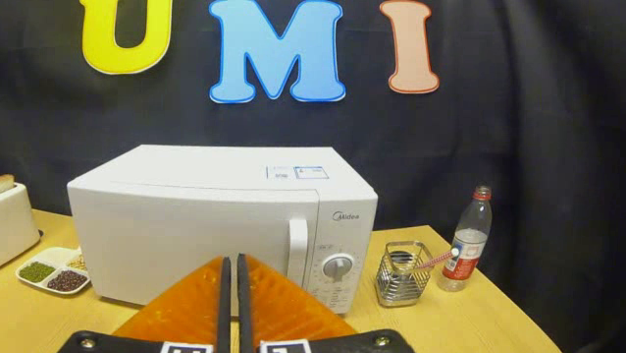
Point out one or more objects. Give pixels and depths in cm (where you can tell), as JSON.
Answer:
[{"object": "microwave", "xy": [221, 217], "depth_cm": 35.8}, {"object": "wire basket", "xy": [402, 273]}, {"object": "sectioned food tray", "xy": [52, 271], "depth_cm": 43.4}, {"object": "control dial", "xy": [337, 267], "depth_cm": 40.2}]

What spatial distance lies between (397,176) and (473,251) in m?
0.402

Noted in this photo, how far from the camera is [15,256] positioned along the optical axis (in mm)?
431

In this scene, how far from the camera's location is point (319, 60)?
2.524 ft

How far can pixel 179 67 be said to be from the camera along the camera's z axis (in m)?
0.718

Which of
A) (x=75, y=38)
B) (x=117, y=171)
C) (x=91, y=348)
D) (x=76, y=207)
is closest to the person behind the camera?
(x=91, y=348)

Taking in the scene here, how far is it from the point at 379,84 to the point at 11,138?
1.085 meters

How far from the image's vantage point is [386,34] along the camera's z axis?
0.773m

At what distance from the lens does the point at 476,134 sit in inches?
32.40

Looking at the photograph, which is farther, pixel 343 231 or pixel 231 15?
pixel 231 15

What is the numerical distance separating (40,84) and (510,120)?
1350 mm

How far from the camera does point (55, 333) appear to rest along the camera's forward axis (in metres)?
0.302

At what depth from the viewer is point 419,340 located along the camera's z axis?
39.9 cm

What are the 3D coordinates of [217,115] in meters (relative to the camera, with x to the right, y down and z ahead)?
(-0.240, -0.175, 0.771)

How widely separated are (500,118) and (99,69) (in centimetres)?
112.6

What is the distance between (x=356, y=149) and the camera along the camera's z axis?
841 mm

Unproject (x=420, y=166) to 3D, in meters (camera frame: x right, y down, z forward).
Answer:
(0.296, -0.022, 0.850)

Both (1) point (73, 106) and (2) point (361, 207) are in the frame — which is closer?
(2) point (361, 207)
